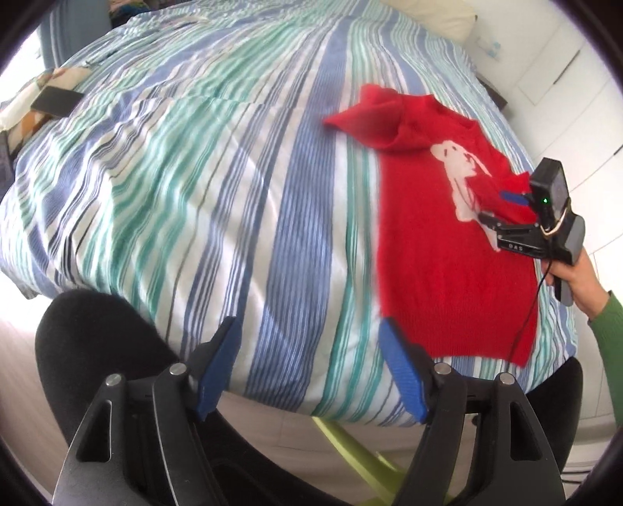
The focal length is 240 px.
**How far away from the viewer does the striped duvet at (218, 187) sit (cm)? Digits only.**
20.8

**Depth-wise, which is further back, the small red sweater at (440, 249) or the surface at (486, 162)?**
surface at (486, 162)

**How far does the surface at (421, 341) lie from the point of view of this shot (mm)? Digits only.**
198

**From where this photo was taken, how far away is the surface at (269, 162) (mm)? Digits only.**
235

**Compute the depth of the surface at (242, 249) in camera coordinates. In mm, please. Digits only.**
192

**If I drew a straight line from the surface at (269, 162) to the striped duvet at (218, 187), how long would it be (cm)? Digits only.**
6.1

